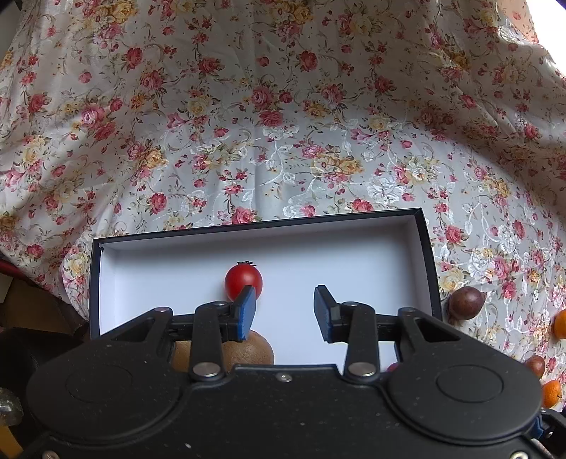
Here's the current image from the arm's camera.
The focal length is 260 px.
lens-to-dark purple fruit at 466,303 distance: 20.2 centimeters
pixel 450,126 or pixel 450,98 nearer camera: pixel 450,98
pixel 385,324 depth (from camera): 9.2 centimeters
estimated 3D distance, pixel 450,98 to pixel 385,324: 31.6 centimeters
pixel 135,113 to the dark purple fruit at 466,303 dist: 41.6 centimeters
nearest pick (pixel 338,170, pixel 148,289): pixel 148,289
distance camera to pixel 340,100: 30.8 centimeters
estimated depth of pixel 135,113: 26.0 centimeters
